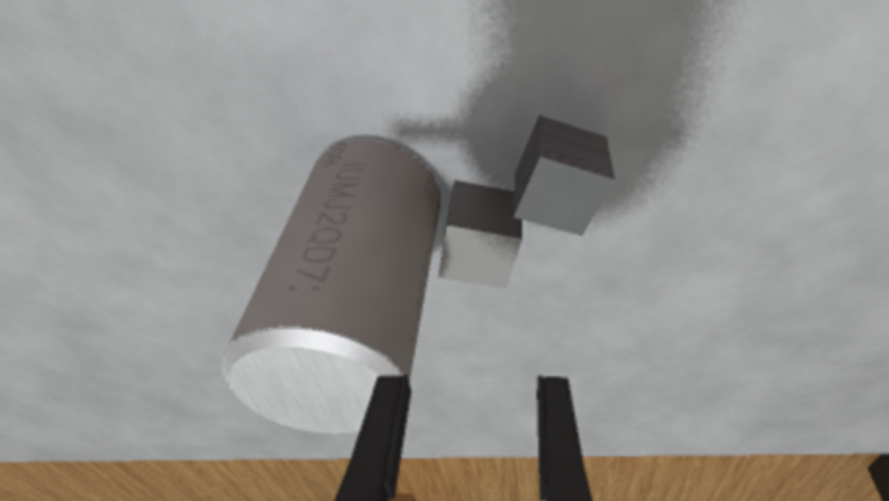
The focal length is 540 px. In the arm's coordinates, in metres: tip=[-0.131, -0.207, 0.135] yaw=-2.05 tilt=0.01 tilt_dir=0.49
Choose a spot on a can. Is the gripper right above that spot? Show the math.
Can: at (340, 291)
Spot straight below the gripper: (496, 97)
Offset right in the picture ≈ -0.052 m
Offset up in the picture ≈ -0.022 m
Picture right, in the arm's axes = (cos(yaw), sin(yaw)) = (cos(-2.05), sin(-2.05)) = (-0.461, -0.887)
Picture up, in the arm's axes = (-sin(yaw), cos(yaw)) = (0.887, -0.461)
Move = offset right * picture right + offset up * picture up = -0.052 * (-0.461, -0.887) + (-0.022) * (0.887, -0.461) = (0.004, 0.056) m
New position = tip + move = (-0.131, -0.207) + (0.004, 0.056) = (-0.127, -0.151) m
Distance to move = sqrt(0.004^2 + 0.056^2) = 0.056 m
Lined up (within 0.02 m)? 0.056 >= 0.02, so no
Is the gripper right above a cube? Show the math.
Cube: at (562, 176)
Spot straight below the gripper: (496, 97)
Offset right in the picture ≈ 0.030 m
Offset up in the picture ≈ -0.018 m
Picture right, in the arm's axes = (cos(yaw), sin(yaw)) = (cos(-2.05), sin(-2.05)) = (-0.461, -0.887)
Picture up, in the arm's axes = (-sin(yaw), cos(yaw)) = (0.887, -0.461)
Move = offset right * picture right + offset up * picture up = 0.030 * (-0.461, -0.887) + (-0.018) * (0.887, -0.461) = (-0.030, -0.018) m
New position = tip + move = (-0.131, -0.207) + (-0.030, -0.018) = (-0.161, -0.225) m
Distance to move = sqrt((-0.030)^2 + (-0.018)^2) = 0.035 m
Lined up (within 0.02 m)? 0.035 >= 0.02, so no
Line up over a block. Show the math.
Block: at (480, 236)
Spot straight below the gripper: (496, 97)
Offset right in the picture ≈ -0.007 m
Offset up in the picture ≈ -0.052 m
Picture right, in the arm's axes = (cos(yaw), sin(yaw)) = (cos(-2.05), sin(-2.05)) = (-0.461, -0.887)
Picture up, in the arm's axes = (-sin(yaw), cos(yaw)) = (0.887, -0.461)
Move = offset right * picture right + offset up * picture up = -0.007 * (-0.461, -0.887) + (-0.052) * (0.887, -0.461) = (-0.043, 0.030) m
New position = tip + move = (-0.131, -0.207) + (-0.043, 0.030) = (-0.174, -0.177) m
Distance to move = sqrt((-0.043)^2 + 0.030^2) = 0.052 m
Lined up to begin with (within 0.02 m)? 0.052 >= 0.02, so no
